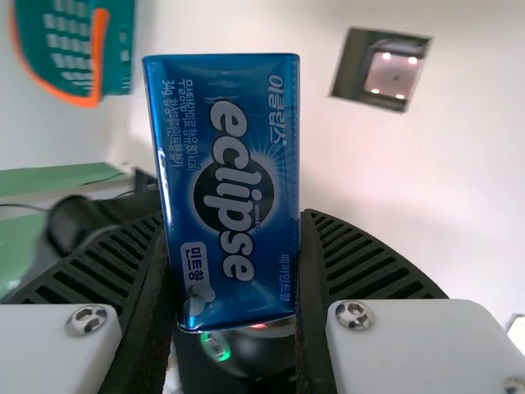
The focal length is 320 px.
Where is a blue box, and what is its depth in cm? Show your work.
Position in the image: (225, 110)
Edges: (221, 55), (225, 328)
Size in the image = √((225 - 221)² + (328 - 55)²) = 273 px
Real size ≈ 7.3 cm
Depth = focal length × real size / size in the image = 320 × 7.3 / 273 = 8.6 cm
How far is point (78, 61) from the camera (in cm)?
61.5
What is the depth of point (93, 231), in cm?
36.5
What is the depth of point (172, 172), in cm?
8.0
